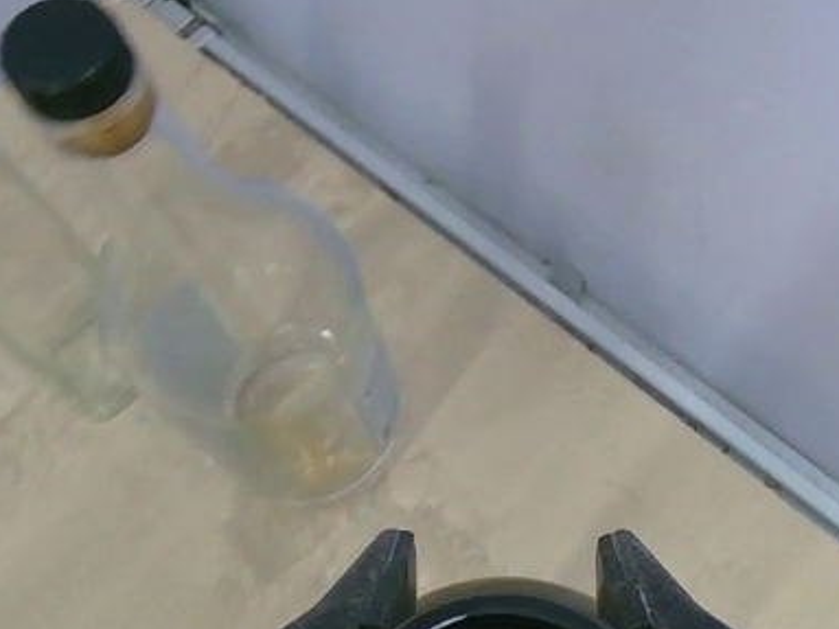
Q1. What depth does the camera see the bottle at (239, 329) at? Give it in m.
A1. Roughly 0.305 meters from the viewpoint.

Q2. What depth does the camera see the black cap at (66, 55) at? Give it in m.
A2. Roughly 0.208 meters from the viewpoint.

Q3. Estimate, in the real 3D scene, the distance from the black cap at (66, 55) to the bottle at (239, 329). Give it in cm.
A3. It's about 10.9 centimeters.

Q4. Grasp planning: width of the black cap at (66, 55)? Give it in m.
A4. Approximately 0.028 meters.

